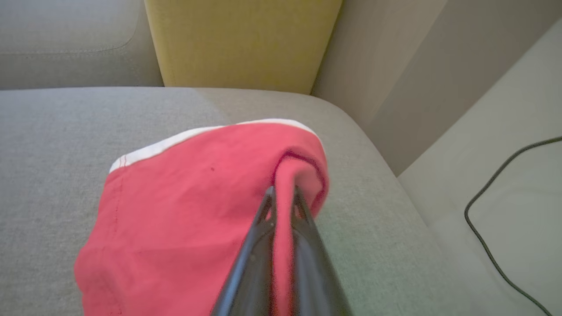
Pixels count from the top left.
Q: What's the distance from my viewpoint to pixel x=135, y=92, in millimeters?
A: 258mm
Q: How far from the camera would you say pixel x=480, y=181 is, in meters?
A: 0.395m
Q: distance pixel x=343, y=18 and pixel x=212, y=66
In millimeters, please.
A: 243mm
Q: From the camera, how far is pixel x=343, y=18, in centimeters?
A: 37.4cm
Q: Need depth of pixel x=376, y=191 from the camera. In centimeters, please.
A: 23.7cm
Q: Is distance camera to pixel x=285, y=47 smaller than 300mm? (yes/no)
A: no
